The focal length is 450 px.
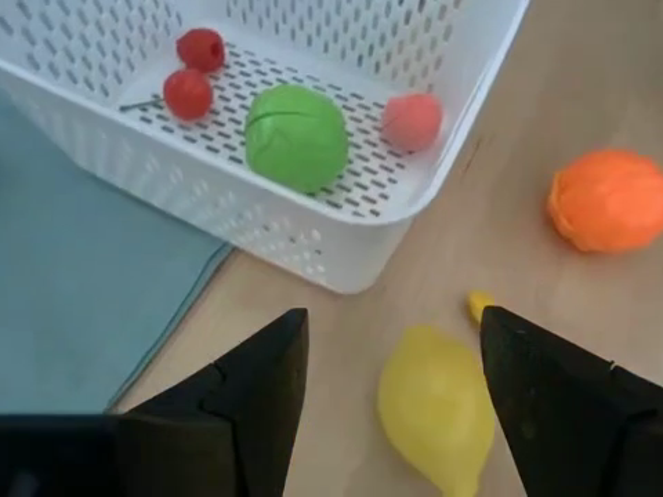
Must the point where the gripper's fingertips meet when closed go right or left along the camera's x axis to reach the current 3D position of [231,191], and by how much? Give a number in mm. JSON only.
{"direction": "left", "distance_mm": 46}

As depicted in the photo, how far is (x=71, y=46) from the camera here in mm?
212

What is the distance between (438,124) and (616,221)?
0.095 metres

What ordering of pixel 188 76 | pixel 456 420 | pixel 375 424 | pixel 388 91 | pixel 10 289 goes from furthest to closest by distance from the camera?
pixel 388 91 > pixel 188 76 > pixel 10 289 > pixel 375 424 > pixel 456 420

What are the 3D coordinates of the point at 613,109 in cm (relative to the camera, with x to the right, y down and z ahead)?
(17.3, -8.5, 26.7)

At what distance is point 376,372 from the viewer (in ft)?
0.626

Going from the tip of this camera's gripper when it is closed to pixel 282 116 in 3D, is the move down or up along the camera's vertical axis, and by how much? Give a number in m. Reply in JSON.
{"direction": "up", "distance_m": 0.077}

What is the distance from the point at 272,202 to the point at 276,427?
0.077m

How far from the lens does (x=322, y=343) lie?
196 mm

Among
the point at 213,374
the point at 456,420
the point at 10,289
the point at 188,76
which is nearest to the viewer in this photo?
the point at 213,374

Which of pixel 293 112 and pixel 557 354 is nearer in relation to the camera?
pixel 557 354

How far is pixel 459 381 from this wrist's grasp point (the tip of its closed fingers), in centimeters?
5.7

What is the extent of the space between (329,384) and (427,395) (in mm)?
50

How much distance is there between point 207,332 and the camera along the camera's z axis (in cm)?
19.7

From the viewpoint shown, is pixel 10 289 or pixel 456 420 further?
pixel 10 289

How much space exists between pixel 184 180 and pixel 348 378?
0.340 feet

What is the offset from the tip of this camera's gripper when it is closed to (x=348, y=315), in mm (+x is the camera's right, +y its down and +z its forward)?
(-5, 10, 93)

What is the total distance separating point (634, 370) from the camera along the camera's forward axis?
0.639 ft

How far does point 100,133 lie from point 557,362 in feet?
0.521

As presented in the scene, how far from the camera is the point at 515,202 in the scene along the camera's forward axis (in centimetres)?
23.3

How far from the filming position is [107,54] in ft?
0.761

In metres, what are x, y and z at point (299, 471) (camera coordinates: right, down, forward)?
(-0.013, 0.087, 0.172)

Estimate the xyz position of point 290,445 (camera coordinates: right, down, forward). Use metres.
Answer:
(-0.008, 0.039, 0.088)

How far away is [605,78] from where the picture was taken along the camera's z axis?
280mm

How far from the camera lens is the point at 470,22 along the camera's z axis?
211 millimetres

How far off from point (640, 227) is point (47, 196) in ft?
0.922

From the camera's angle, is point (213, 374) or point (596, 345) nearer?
point (213, 374)
